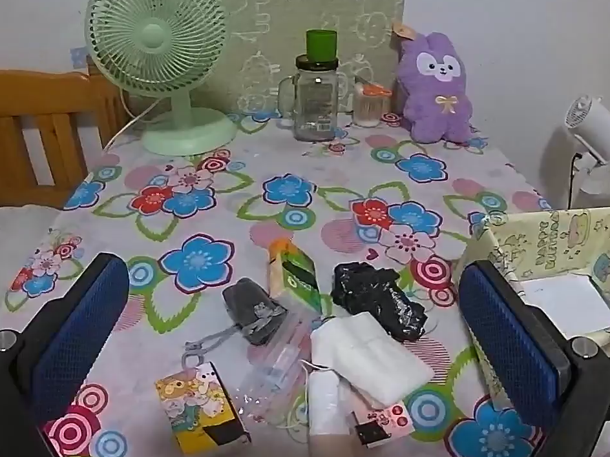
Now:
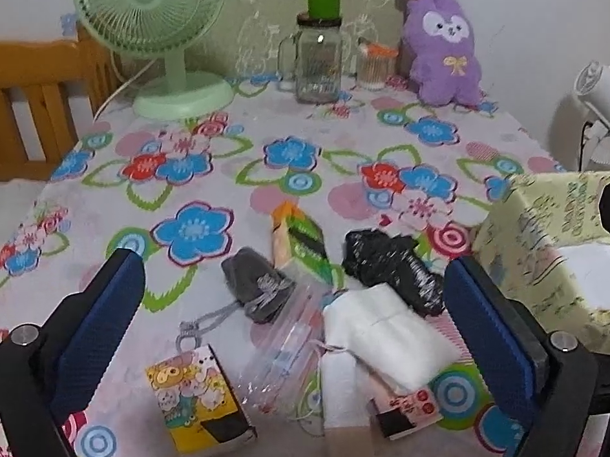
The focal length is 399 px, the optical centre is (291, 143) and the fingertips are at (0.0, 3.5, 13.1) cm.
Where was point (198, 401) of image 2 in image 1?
[200, 409]
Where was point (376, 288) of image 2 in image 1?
[359, 315]
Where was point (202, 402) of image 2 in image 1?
[203, 411]
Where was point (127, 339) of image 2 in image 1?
[138, 356]
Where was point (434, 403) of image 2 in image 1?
[408, 417]
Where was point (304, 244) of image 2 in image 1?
[295, 277]
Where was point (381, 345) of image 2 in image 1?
[361, 365]
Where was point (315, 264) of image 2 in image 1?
[305, 294]
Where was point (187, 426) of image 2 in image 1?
[191, 430]
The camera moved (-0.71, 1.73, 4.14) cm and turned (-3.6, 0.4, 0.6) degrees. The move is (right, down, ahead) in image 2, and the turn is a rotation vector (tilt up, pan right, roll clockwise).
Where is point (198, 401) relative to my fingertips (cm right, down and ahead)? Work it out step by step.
Same point in image 1: (200, 409)
Lens distortion: too large to triangulate
Estimated depth ≈ 20.9 cm
Right of the camera ≈ -5.9 cm
Down from the camera ≈ 16.4 cm
Offset = (right, down, depth) − fingertips = (-5.9, 16.4, 20.9) − (0.0, 3.5, 13.1) = (-5.9, 12.9, 7.8) cm
Between the fingers? no
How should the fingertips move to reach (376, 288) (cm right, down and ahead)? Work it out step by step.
Same point in image 1: (359, 315)
Lens distortion: significant, but it mostly cancels in the depth
Corrected for the turn = (359, 315) rotated by (3.6, -0.4, -0.6) degrees = (356, 285)
Parallax in x = 356 − 376 = -20 px
Pixels from centre = 356 − 291 = 65 px
Depth = (focal length × move right − pixels from centre × move ahead) ÷ parallax = (399 × (-0.71) − 65 × 4.14) ÷ (-20) = (-283.29 − 269.1) ÷ (-20) = -552.39 ÷ (-20) = 27.6 cm
Right of the camera ≈ 6.3 cm
Down from the camera ≈ 10.7 cm
Offset = (right, down, depth) − fingertips = (6.3, 10.7, 27.6) − (0.0, 3.5, 13.1) = (6.3, 7.2, 14.5) cm
Between the fingers? no
